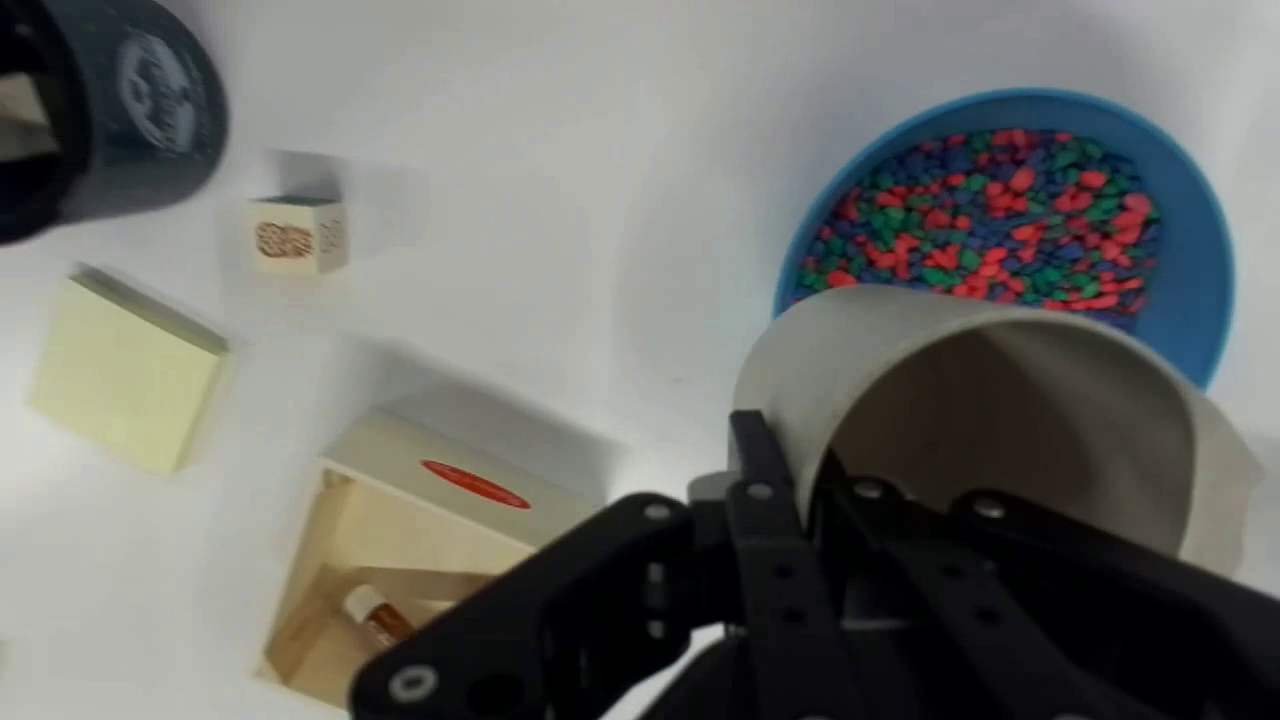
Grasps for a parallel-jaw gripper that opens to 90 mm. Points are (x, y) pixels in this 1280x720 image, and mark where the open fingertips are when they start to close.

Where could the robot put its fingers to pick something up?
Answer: [[307, 158], [312, 298]]

